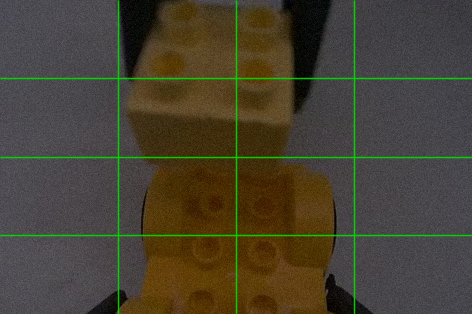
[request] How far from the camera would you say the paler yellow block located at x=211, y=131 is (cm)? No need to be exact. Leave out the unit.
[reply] 6
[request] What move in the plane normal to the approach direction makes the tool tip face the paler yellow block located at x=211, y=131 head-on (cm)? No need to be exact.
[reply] left by 0; up by 6
